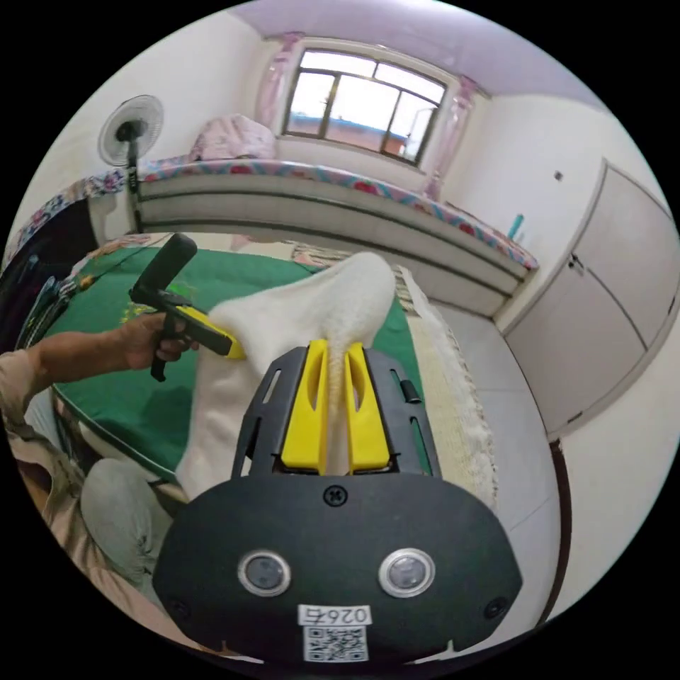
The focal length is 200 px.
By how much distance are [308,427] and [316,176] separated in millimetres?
1464

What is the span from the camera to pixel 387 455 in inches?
2.40

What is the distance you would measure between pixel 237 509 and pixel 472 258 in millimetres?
1945

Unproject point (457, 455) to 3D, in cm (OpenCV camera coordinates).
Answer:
(28.5, 27.3, 39.5)

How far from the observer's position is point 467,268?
1.476m

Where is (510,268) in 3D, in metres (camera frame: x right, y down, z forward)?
(1.625, -0.726, 1.412)

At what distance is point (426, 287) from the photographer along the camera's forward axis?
5.427ft

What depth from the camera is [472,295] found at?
1687 mm

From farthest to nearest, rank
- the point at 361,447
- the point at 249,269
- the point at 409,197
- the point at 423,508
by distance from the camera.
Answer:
the point at 409,197 > the point at 249,269 > the point at 361,447 > the point at 423,508

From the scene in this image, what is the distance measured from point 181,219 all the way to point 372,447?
1975 mm

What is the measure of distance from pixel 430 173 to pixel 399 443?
3.553 meters

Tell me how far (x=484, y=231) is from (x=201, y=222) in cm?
225.9

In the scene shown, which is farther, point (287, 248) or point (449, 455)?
point (287, 248)

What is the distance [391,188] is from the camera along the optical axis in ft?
3.432

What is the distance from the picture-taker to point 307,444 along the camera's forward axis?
65 millimetres

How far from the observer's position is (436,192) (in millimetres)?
2321

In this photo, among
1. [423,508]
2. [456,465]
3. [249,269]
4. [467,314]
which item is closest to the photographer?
[423,508]

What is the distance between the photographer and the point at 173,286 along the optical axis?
1.798 feet

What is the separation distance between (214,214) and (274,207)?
502 millimetres

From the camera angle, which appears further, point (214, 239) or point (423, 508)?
point (214, 239)

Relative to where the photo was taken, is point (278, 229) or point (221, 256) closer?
point (221, 256)

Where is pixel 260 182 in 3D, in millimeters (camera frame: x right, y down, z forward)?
(-548, -1091, 1019)

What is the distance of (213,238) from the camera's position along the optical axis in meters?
0.833
